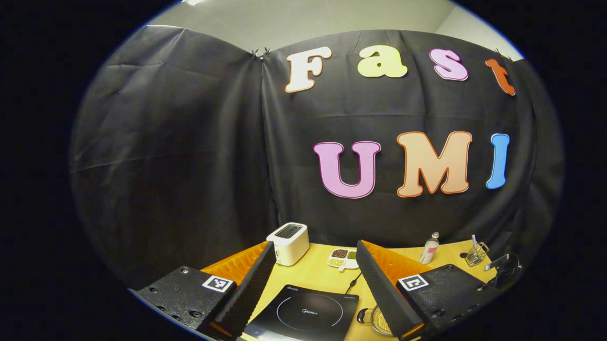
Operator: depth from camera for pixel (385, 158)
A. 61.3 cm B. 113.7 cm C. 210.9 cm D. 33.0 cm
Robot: A
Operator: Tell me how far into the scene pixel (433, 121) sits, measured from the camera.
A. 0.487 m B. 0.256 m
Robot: A
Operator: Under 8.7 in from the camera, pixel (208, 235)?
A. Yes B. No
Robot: B
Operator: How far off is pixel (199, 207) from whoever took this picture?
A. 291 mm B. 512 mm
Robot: B
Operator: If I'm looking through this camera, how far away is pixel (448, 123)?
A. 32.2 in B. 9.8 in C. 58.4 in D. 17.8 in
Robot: D
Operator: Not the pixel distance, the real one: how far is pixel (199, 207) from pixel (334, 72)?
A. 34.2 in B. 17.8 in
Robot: A
